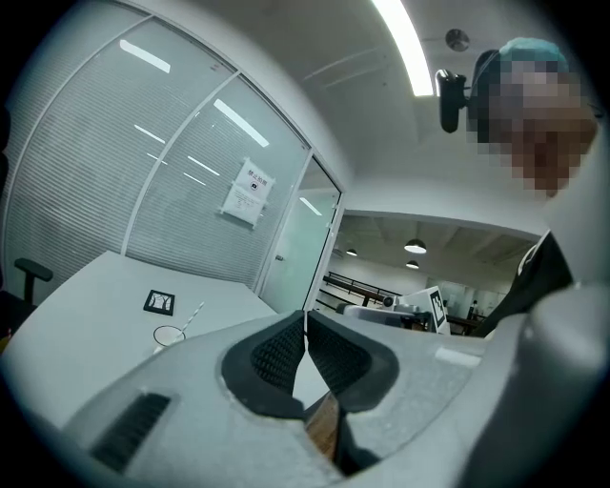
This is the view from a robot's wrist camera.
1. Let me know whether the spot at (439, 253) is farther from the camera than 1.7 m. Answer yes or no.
Yes.
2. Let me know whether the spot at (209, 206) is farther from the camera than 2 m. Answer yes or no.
No.
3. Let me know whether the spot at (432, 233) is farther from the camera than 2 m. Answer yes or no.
Yes.
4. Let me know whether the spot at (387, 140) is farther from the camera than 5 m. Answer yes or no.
No.
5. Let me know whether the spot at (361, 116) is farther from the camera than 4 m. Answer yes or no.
No.
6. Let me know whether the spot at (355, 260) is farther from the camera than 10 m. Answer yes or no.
No.
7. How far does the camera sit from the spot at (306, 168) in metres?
1.51 m.
